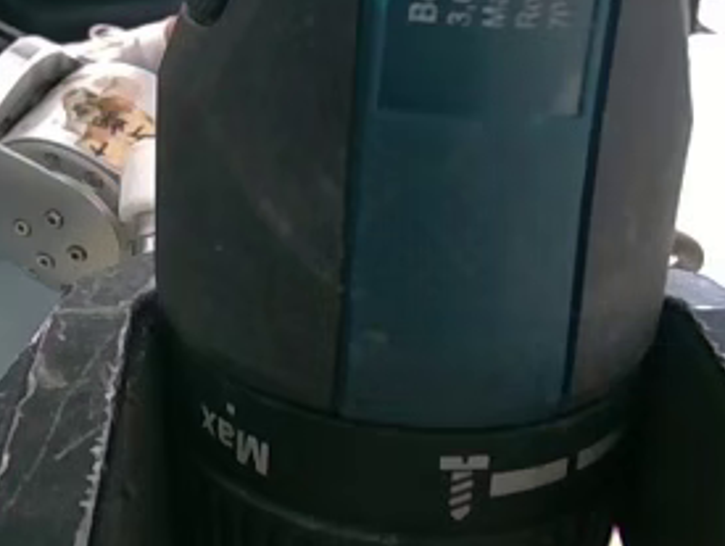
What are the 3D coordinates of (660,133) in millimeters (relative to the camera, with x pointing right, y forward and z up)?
(19, 67, 9)

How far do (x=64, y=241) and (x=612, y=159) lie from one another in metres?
0.224

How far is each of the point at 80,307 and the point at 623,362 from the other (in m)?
0.040

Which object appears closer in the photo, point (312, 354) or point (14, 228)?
point (312, 354)

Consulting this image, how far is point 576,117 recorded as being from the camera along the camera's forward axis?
6.3 cm

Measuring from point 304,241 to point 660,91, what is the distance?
2.4cm

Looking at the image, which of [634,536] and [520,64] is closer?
[520,64]

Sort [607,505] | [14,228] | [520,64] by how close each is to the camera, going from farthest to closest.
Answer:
[14,228] > [607,505] > [520,64]

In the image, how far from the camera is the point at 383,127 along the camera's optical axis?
62mm

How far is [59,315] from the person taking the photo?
7.7cm

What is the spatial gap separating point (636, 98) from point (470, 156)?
1.1 centimetres

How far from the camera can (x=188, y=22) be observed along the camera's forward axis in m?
0.068

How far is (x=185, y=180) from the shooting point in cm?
7.1

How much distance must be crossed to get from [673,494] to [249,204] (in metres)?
0.038

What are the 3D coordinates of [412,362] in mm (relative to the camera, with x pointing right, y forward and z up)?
(3, 68, -6)

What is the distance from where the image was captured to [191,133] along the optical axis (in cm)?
6.9

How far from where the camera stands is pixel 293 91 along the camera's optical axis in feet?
0.207

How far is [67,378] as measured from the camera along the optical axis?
0.070 metres

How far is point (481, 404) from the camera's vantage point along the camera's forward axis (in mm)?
70

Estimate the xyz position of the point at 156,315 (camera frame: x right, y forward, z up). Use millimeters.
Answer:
(-16, 80, -3)

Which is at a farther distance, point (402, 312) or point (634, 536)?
point (634, 536)

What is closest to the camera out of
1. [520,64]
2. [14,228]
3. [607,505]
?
[520,64]
